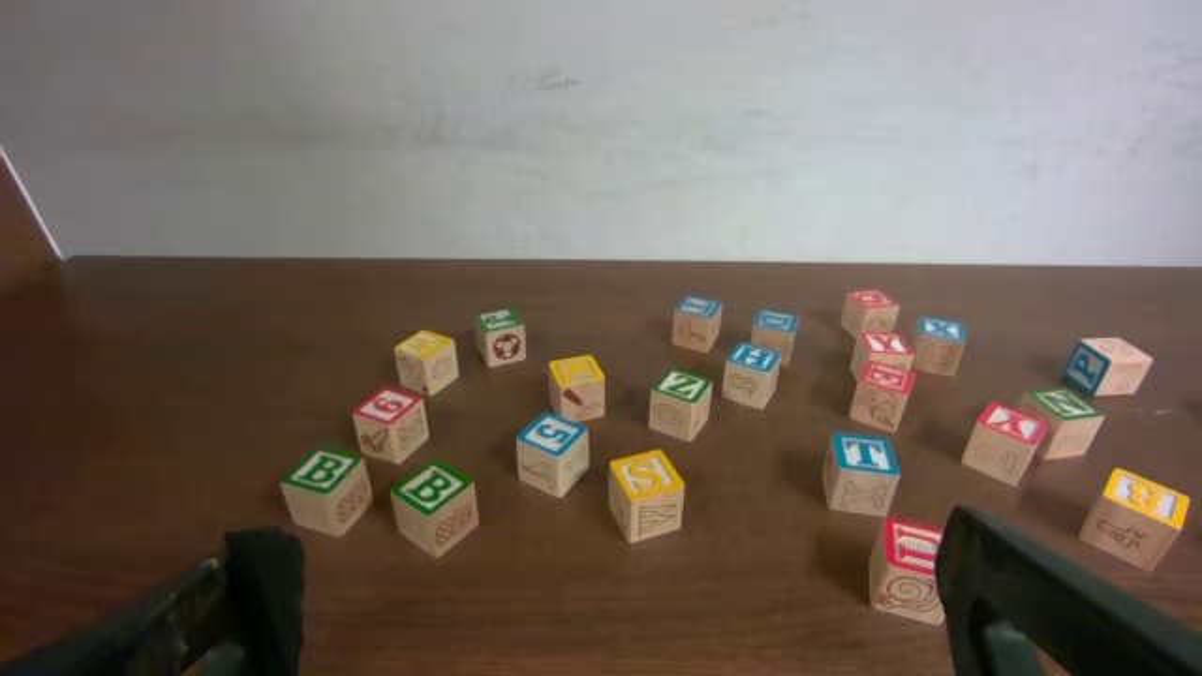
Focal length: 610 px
Would a person carrying the cube at (x=327, y=487) over to the yellow block at (x=648, y=477) have to move it toward the right or the left side of the photo? right
I need to know whether the cube at (x=327, y=487) is too wide for fingers that open to 0.76 inches. Is it? Return a boolean. True
